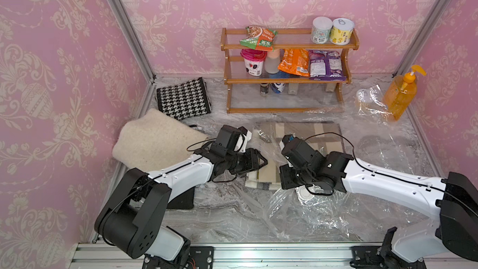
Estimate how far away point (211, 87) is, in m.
1.192
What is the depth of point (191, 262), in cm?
74.7
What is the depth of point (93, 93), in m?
0.858
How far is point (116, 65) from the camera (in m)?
0.989
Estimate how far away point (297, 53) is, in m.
1.041
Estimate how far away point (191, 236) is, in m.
0.801
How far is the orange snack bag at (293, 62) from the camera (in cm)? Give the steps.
Edge pixels: (278, 62), (308, 62)
True span: about 12.3 cm
Span in the image = 308 - 278 = 30 px
Focal length: about 260 px
Distance = focal length * true span / span in the image = 260 * 12.3 / 30 = 106.6 cm
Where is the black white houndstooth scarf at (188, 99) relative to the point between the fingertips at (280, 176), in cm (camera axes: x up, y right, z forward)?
24.5, -36.8, 26.4
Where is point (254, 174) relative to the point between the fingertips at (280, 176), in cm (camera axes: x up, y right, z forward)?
-1.0, -8.7, 6.3
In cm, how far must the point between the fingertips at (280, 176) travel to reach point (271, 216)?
13.4
